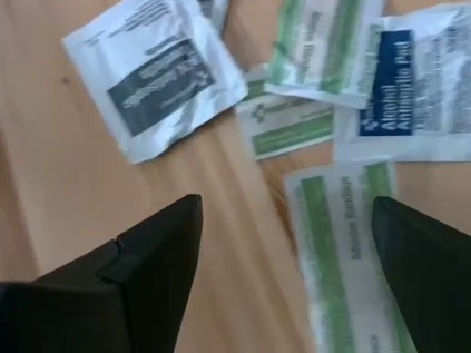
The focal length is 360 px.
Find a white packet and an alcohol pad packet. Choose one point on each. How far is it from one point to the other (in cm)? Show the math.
White packet: at (159, 70), depth: about 13.2 cm
Alcohol pad packet: at (424, 120), depth: about 12.1 cm
Gap in the image plane: about 9.4 cm
Depth gap = 13.2 - 12.1 = 1.1 cm
Distance = sqrt(gap in the image plane^2 + depth gap^2) = sqrt(9.4^2 + 1.1^2) = 9.5 cm
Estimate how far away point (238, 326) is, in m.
0.120
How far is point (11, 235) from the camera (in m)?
0.133
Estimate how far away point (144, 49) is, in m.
0.134
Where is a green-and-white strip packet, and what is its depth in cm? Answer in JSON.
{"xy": [357, 323], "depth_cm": 11.6}
